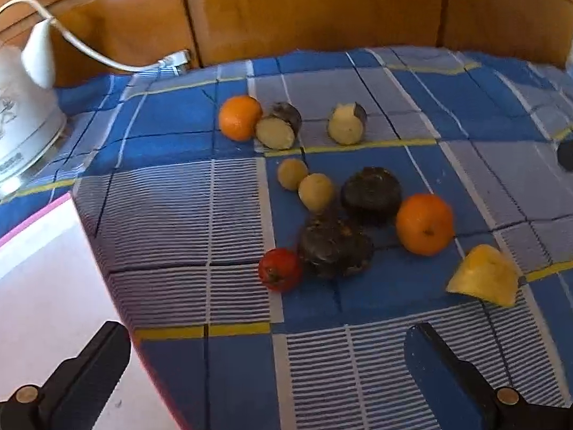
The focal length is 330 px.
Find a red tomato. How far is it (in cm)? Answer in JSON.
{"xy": [279, 270], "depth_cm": 18.2}
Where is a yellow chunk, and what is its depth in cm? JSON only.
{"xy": [487, 275], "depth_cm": 15.8}
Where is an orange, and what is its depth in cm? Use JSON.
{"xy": [425, 217], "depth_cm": 18.4}
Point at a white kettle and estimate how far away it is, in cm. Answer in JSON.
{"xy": [0, 111], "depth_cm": 24.3}
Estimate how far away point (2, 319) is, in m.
0.189
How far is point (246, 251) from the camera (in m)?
0.218
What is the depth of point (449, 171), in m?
0.252
